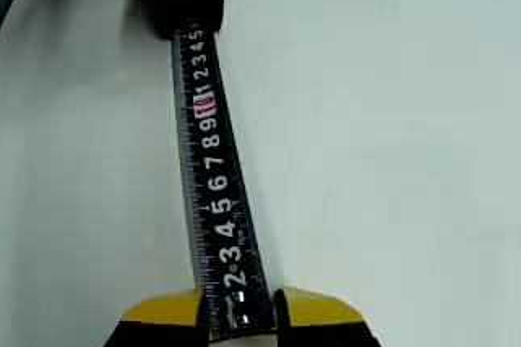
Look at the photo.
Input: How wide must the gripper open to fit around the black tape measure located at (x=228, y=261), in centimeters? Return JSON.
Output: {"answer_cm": 2.3}
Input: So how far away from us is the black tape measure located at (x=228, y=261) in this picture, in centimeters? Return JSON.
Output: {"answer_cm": 11.8}
